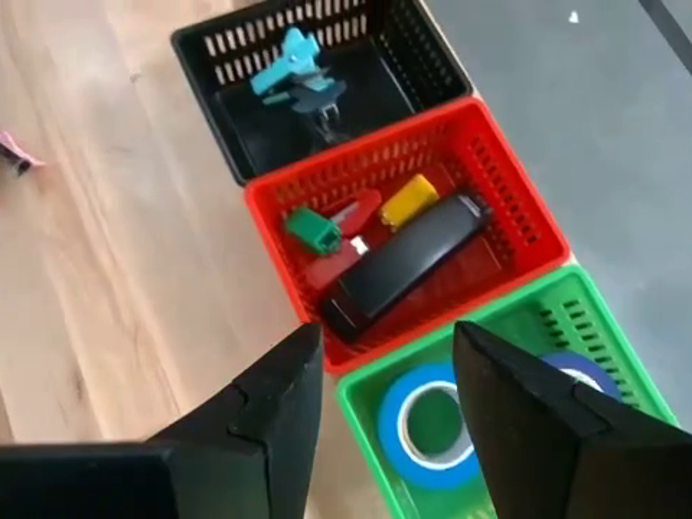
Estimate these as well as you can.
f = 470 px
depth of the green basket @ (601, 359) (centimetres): 26.3
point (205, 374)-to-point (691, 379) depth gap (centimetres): 64.1
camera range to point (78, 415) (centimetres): 26.9
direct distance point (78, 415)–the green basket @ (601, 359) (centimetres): 30.1
